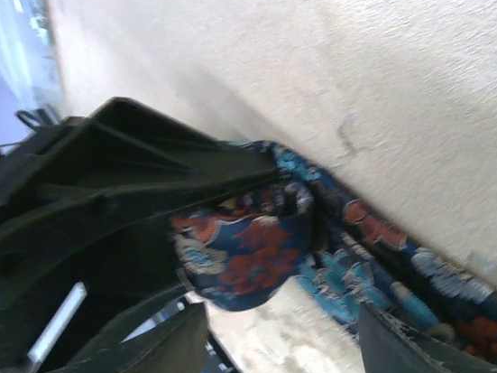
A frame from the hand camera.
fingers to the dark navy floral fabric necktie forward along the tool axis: 29 millimetres
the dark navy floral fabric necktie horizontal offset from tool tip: right: 7 millimetres
